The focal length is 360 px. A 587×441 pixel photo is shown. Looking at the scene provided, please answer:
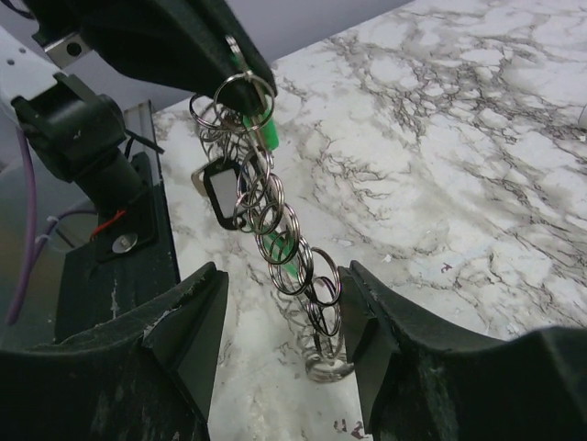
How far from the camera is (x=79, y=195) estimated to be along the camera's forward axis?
1.654ft

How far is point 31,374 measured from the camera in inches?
1.79

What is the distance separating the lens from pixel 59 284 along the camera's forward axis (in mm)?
384

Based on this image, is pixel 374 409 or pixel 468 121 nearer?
pixel 374 409

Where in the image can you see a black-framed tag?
(223, 193)

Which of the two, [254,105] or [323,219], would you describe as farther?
[323,219]

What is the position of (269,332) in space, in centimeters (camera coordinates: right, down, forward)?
(-2.1, 8.6, 28.3)

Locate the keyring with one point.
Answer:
(275, 230)

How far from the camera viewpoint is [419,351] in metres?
0.06

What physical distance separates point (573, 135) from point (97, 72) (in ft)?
2.28

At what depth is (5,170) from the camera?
624mm

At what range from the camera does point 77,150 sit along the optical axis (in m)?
0.35

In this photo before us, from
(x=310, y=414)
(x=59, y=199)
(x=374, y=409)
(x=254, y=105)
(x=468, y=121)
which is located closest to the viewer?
(x=374, y=409)

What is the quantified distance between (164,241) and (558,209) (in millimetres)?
371

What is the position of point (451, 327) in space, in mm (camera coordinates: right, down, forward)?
(36, 24, 82)

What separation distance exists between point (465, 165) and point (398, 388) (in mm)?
330

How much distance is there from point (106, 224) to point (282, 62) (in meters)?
0.41

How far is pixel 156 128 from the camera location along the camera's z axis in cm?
58.5

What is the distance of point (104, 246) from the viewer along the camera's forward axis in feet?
1.31
